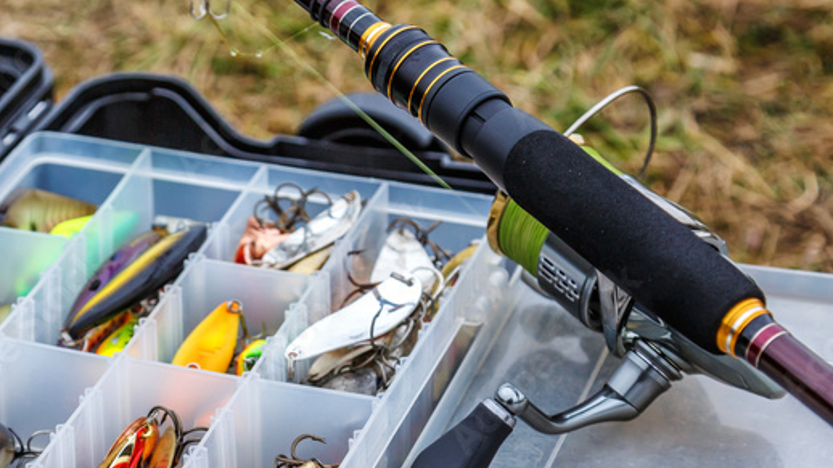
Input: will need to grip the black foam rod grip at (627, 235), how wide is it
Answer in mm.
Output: 26 millimeters
